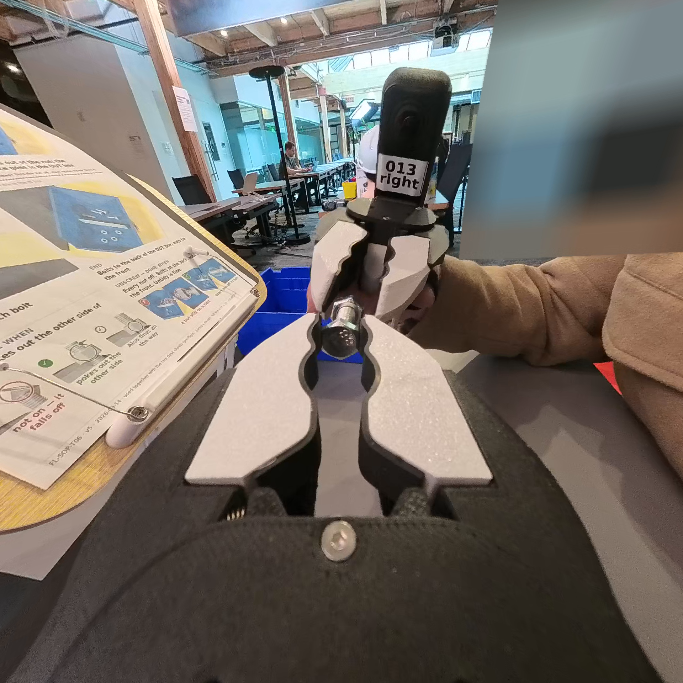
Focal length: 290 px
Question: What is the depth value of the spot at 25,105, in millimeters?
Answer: 4921 millimeters.

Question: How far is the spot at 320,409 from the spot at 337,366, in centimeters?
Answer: My estimate is 10 centimeters.

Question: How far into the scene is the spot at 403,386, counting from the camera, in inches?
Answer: Maybe 3 inches.

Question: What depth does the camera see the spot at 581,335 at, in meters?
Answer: Estimated at 0.37 meters.

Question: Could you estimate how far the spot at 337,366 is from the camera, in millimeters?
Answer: Roughly 494 millimeters.

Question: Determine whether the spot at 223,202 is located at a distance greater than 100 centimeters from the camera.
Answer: yes

